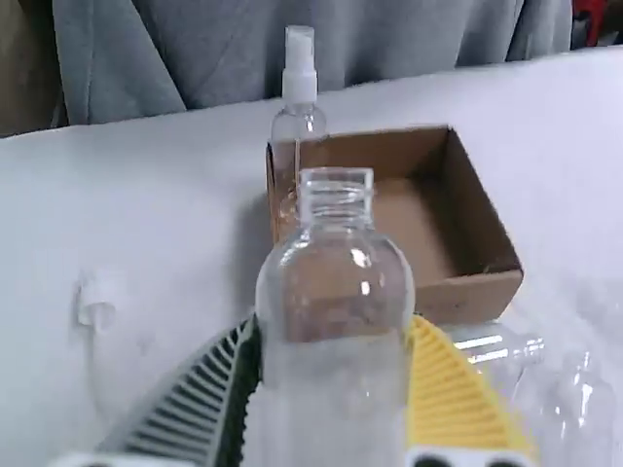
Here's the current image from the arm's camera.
Query: The surface at [26, 206] is how far from the surface at [81, 76], in cm? Answer in a sentence.
Result: The surface at [26, 206] lies at a distance from the surface at [81, 76] of about 14.4 cm.
Query: In three-dimensional space, how far apart are the surface at [532, 282] and the surface at [451, 18], in cm? Answer in a sentence.
Result: The surface at [451, 18] lies at a distance from the surface at [532, 282] of about 31.1 cm.
Query: Guess how far the surface at [532, 282] is from the lens. Use cm. Answer in a sentence.
Result: Looking through the camera, the surface at [532, 282] is about 33.6 cm away.
Query: Depth estimate for the surface at [26, 206], please. Use cm. Answer in a sentence.
Result: The surface at [26, 206] has a depth from the camera of 39.7 cm.
Query: Who is nearer to the camera, the surface at [81, 76] or the surface at [63, 354]? Answer in a sentence.
Result: Between the surface at [81, 76] and the surface at [63, 354], the one closer to the camera is the surface at [63, 354].
Query: How far does the surface at [451, 18] lie from the point of view of this shot, in cm? Answer in a sentence.
Result: Seen from the camera, the surface at [451, 18] lies at a depth of 48.3 cm.
Query: what is distance between the surface at [472, 245] and the surface at [63, 354]
Use cm. Answer in a sentence.
Result: The surface at [63, 354] lies at a distance from the surface at [472, 245] of about 30.6 cm.
